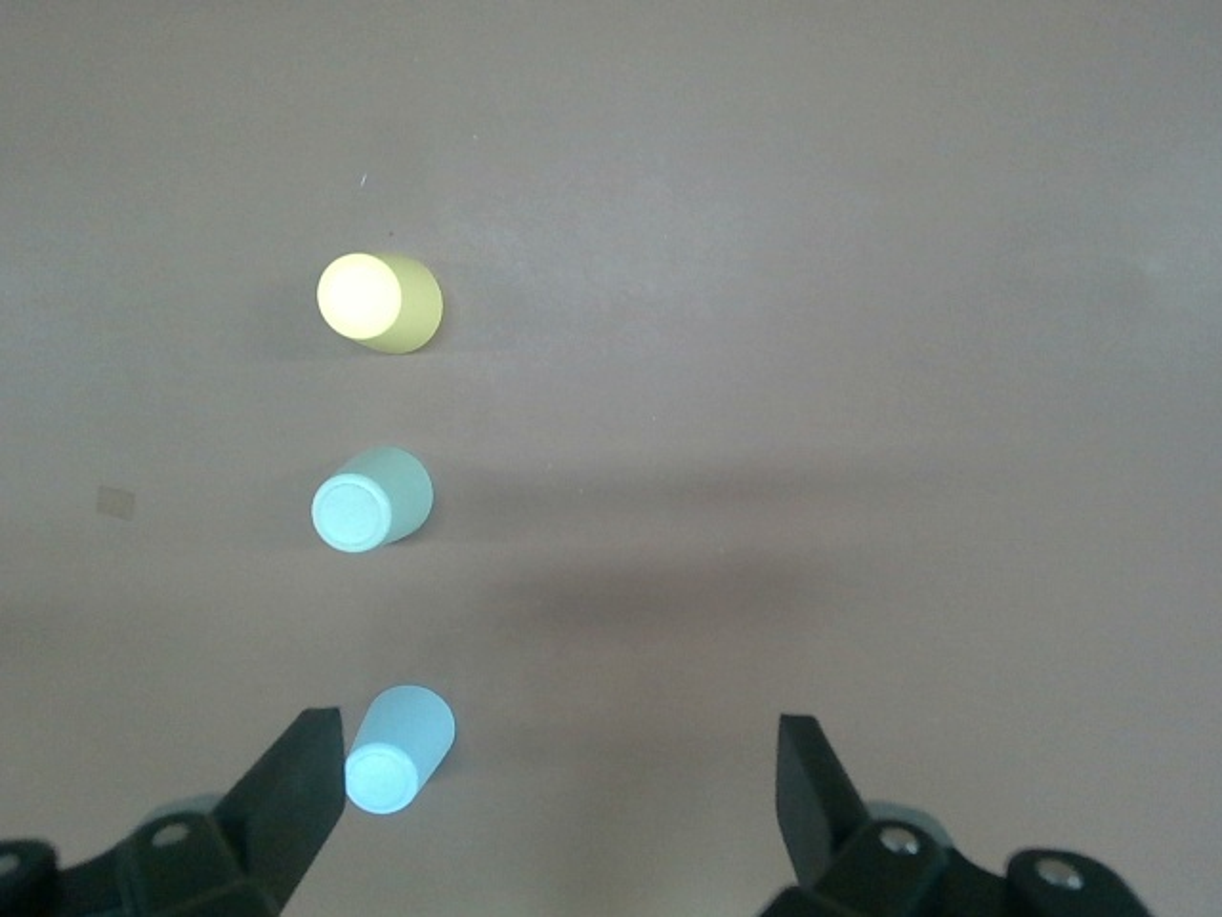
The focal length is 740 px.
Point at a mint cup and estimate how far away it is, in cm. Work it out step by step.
Location: (371, 503)
Endpoints: (351, 459), (391, 540)
Size in the image = sqrt((391 - 351)^2 + (540 - 459)^2) = 90 px
Physical size ≈ 6.8 cm
Depth = focal length * physical size / size in the image = 740 * 6.8 / 90 = 55.9 cm
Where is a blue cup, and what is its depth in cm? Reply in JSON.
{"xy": [398, 749], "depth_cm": 52.5}
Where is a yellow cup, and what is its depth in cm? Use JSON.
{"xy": [379, 302], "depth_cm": 49.2}
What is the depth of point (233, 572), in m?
0.603
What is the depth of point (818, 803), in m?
0.117
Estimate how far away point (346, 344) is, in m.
0.579
